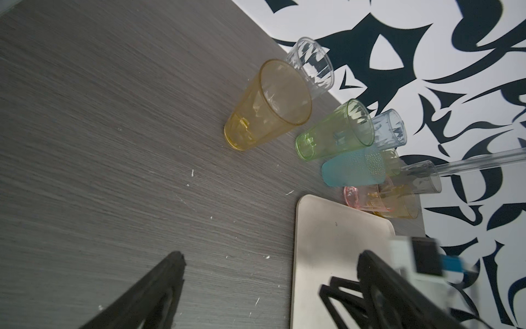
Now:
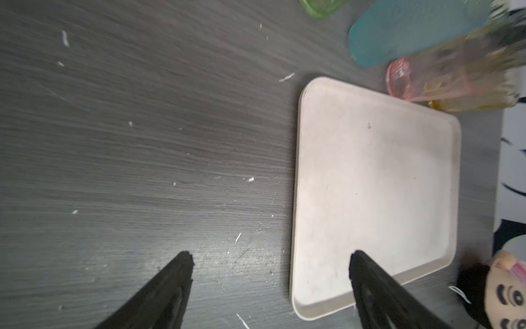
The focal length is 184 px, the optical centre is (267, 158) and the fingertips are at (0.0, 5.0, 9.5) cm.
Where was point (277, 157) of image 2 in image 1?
[283, 242]
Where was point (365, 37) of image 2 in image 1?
[330, 173]
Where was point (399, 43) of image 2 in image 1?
[348, 179]
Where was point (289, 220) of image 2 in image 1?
[289, 290]
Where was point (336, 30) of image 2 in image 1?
[315, 166]
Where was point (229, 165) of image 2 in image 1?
[256, 246]
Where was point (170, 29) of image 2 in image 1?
[236, 167]
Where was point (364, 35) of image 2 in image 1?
[330, 172]
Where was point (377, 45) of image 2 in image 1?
[337, 179]
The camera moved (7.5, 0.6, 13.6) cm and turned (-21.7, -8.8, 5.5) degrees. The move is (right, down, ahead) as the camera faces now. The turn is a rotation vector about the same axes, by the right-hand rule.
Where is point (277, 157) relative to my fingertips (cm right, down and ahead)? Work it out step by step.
In image 1: (283, 242)
Lens distortion: small
With the camera's turn undone = (283, 242) rotated by (21.7, 8.8, -5.5) degrees = (314, 165)
Disparity in x = 314 - 277 = 37 px
Pixels from centre = 314 - 267 = 47 px
Depth = (focal length * move right - pixels from centre * move ahead) / disparity = (184 * 7.5 - 47 * 13.6) / 37 = (1380 - 639.2) / 37 = 740.8 / 37 = 20.0 cm
Right of the camera = (x - centre x) * depth / focal length = (277 - 267) * 20.0 / 184 = 1.1 cm
Down from the camera = (y - centre y) * depth / focal length = (157 - 158) * 20.0 / 184 = -0.1 cm
Offset = (right, down, depth) - fingertips = (1.1, -0.1, 20.0) - (0.0, 5.0, 9.5) = (1.1, -5.1, 10.5) cm
If I closed now, would that point be between the fingertips? no
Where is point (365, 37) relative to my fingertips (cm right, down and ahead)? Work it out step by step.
In image 1: (330, 173)
Lens distortion: small, but non-square pixels can throw off triangulation
Depth by eye: about 22.8 cm
Right of the camera: about 12.0 cm
Down from the camera: about -14.0 cm
Offset = (right, down, depth) - fingertips = (12.0, -14.0, 22.8) - (0.0, 5.0, 9.5) = (12.0, -19.0, 13.3) cm
If I closed now, would that point be between the fingertips? no
